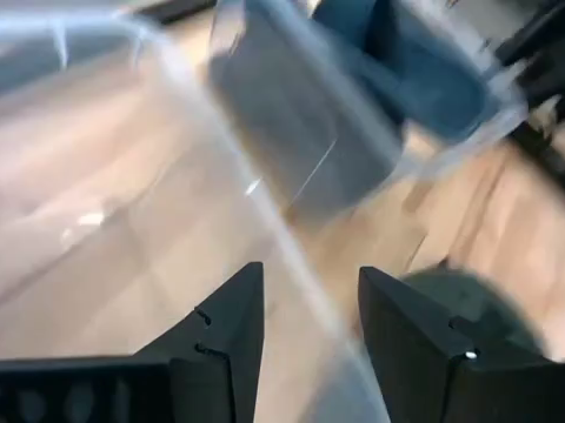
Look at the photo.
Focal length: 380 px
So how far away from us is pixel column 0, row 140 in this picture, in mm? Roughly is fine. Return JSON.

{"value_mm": 290}

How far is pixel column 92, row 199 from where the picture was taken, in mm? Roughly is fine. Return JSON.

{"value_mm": 299}

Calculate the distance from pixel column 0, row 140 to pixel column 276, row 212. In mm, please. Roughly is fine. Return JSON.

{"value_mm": 229}

